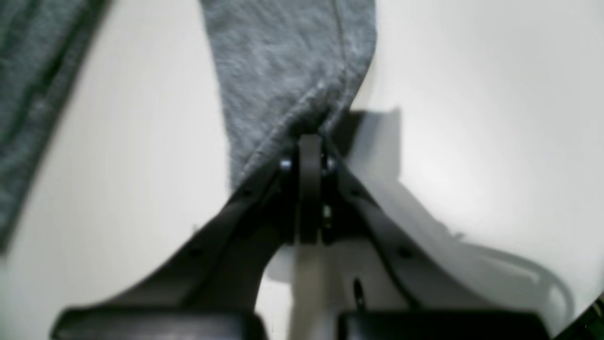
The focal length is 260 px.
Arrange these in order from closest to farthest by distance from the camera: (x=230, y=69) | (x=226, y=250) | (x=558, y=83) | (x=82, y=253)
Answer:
(x=226, y=250), (x=558, y=83), (x=230, y=69), (x=82, y=253)

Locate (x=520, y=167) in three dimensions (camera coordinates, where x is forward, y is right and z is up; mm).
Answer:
(101, 85, 2)

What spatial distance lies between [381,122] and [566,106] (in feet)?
0.220

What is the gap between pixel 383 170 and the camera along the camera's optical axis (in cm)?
12.0

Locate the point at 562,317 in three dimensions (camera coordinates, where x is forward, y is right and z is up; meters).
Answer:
(0.097, 0.099, -0.056)

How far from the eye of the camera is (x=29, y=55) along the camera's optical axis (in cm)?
20.7

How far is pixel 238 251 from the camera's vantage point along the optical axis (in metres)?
0.071

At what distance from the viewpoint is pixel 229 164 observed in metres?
0.144

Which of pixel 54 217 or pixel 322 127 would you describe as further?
pixel 54 217

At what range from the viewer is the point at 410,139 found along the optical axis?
117 millimetres

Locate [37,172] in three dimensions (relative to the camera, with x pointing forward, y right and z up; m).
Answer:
(0.220, -0.235, 0.000)

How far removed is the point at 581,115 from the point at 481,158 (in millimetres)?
35

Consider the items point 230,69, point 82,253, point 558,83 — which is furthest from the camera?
point 82,253

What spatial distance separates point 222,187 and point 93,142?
11.9 cm

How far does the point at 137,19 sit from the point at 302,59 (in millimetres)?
128

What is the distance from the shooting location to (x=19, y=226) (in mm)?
230

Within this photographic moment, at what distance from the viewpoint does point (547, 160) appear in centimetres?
9.7

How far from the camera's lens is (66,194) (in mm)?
201

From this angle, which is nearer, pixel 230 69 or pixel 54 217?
pixel 230 69

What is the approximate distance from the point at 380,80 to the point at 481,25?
4.4cm

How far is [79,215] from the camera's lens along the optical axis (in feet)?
0.643

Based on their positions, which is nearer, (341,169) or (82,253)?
(341,169)

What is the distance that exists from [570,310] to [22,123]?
38.0 centimetres
